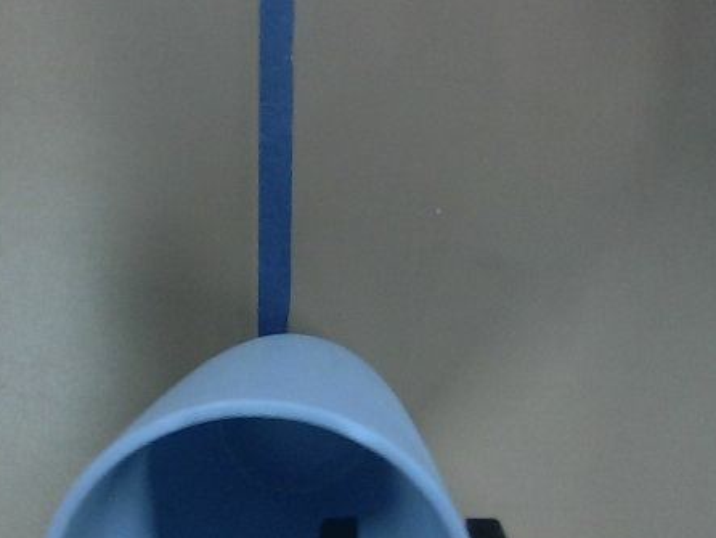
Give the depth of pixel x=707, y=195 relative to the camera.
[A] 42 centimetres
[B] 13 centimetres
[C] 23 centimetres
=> [C] 23 centimetres
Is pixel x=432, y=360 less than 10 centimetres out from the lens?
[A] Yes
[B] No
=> [B] No
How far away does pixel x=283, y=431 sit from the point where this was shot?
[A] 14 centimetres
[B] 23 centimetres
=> [B] 23 centimetres
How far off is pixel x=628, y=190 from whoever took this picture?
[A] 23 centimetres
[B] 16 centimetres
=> [A] 23 centimetres
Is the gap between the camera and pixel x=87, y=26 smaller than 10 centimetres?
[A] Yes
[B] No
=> [B] No
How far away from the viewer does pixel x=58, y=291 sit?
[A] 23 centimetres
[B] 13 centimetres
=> [A] 23 centimetres
